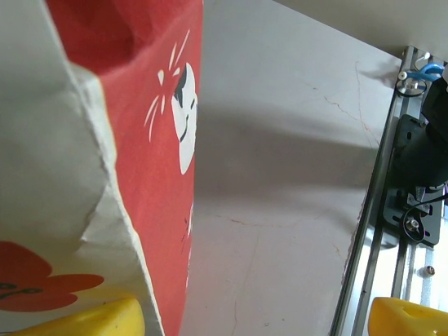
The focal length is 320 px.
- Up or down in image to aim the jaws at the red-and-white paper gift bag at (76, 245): up
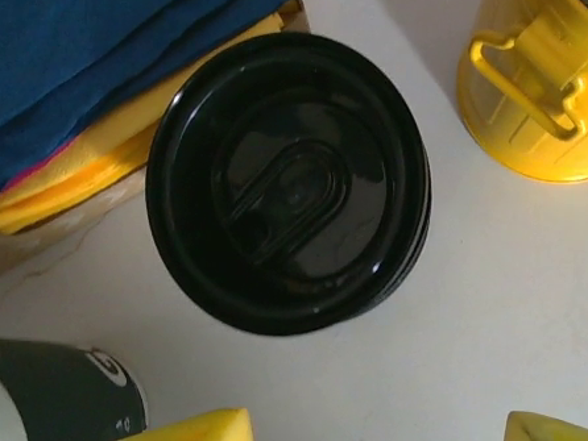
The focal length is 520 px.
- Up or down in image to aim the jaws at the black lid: up
